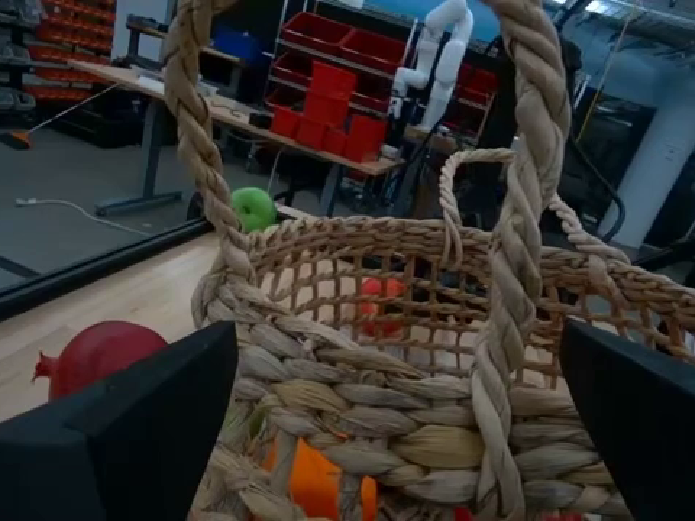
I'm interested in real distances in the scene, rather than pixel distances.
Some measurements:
dist point (116, 324) to point (409, 178)? -> Approximately 8 feet.
Would you say point (65, 193) sits under 18 feet away from the camera? Reply YES or NO. -> YES.
Looking at this photo, what's the depth of point (624, 102)? -> Approximately 16 feet.
Give me the depth of point (409, 178). -> Approximately 9 feet.
Tell me the distance between point (624, 102) and point (67, 236). -> Approximately 17 feet.
